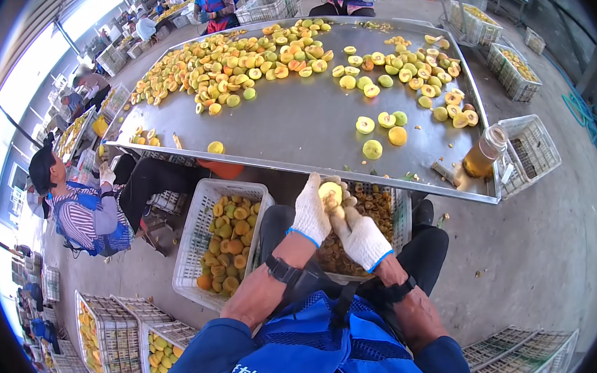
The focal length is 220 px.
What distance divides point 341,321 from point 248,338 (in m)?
0.174

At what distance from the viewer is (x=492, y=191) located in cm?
48.3

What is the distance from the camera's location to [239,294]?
0.361 metres

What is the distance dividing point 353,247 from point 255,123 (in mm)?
636

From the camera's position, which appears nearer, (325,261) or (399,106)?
(399,106)

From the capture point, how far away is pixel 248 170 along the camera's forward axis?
119.3cm

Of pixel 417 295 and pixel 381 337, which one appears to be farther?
pixel 417 295

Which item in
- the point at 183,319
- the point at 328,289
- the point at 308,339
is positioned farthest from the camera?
the point at 183,319

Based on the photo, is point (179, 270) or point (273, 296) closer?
point (273, 296)

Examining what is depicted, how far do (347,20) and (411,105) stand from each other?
836mm

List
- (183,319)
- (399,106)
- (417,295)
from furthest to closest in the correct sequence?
(183,319)
(399,106)
(417,295)

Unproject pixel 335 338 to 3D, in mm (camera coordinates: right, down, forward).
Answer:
(55, 239, 271)

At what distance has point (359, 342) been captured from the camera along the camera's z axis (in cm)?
25.5

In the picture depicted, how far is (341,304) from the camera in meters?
0.411

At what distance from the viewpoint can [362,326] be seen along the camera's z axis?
0.995 ft

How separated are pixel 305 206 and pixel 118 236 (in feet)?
3.353

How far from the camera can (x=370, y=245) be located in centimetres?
36.1

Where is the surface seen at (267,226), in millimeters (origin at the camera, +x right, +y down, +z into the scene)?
(-85, 109, 576)

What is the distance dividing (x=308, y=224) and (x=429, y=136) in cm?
56.1

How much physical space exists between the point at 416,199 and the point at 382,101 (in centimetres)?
39.1

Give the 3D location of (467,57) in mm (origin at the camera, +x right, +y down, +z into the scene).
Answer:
(1754, -1356, 1405)

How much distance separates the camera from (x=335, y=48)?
3.118 ft

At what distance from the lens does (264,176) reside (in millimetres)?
1165
